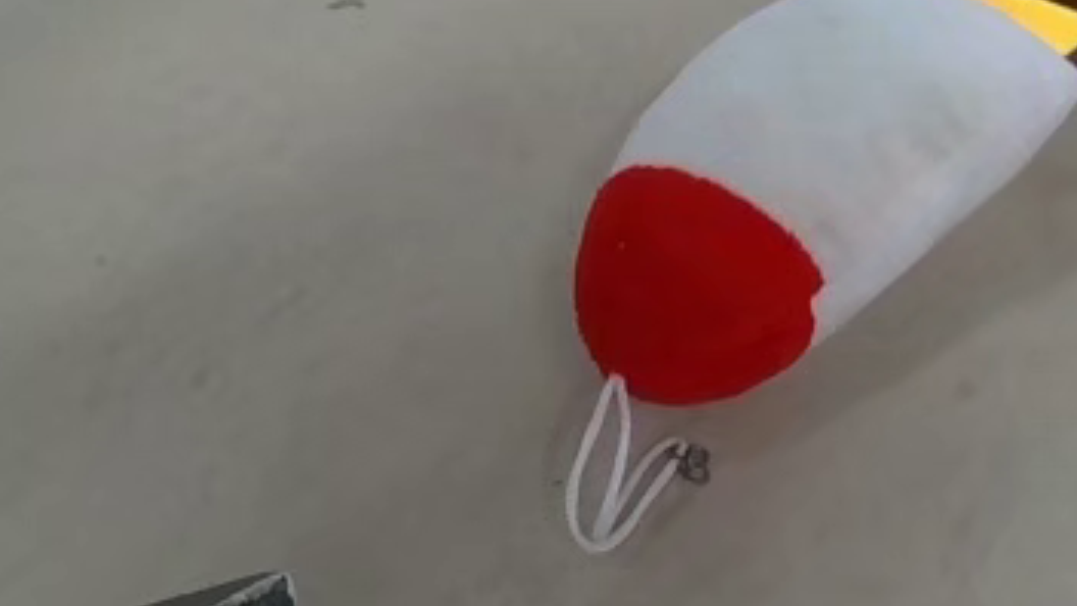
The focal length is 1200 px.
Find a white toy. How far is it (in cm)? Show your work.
Position in the image: (830, 185)
Opposite edges: (657, 98), (862, 309)
Span in pixels = √((862 − 657)² + (309 − 98)²) = 294 px
True span ≈ 5.6 cm
Distance = focal length × true span ÷ span in pixels = 1200 × 5.6 ÷ 294 = 22.9 cm
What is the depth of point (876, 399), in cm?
22.7
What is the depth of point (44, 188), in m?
0.24
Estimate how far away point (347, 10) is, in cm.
27.6
